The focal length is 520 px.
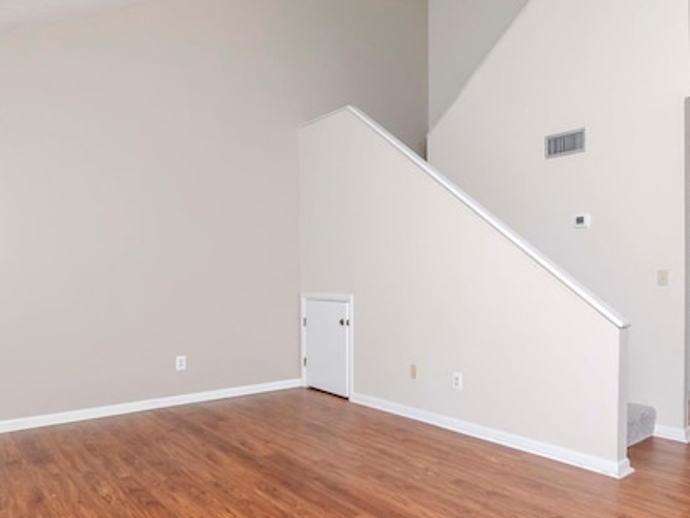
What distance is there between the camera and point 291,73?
18.4 ft

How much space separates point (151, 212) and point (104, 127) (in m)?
0.79

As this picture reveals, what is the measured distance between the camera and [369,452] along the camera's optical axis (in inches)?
137

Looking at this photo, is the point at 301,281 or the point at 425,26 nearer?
the point at 301,281

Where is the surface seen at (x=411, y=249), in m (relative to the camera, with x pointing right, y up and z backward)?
(0.55, 0.07, -4.40)

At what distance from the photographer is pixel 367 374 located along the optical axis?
15.7 feet

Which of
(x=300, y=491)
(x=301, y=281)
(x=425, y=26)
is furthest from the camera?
(x=425, y=26)

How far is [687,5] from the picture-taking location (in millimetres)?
3852

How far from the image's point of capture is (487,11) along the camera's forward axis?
652 centimetres

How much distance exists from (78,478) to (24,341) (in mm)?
1482

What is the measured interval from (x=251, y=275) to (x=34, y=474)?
263 centimetres

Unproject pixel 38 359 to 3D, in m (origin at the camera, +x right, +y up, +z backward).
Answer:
(-2.42, -0.80, -4.00)

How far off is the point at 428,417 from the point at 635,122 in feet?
9.15

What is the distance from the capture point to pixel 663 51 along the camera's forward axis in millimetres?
4001

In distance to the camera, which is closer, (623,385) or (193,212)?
(623,385)

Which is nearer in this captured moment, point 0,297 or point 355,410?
point 0,297

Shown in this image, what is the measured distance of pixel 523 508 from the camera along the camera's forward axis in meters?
2.67

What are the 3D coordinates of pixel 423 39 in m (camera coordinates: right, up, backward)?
(1.03, 2.88, -7.08)

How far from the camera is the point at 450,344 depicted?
4.08m

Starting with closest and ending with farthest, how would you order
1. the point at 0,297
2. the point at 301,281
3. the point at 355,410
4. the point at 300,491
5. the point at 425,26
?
the point at 300,491
the point at 0,297
the point at 355,410
the point at 301,281
the point at 425,26

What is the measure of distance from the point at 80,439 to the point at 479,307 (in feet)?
10.1

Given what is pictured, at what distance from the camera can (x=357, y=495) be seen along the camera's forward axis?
2806mm

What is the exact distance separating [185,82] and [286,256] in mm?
1930
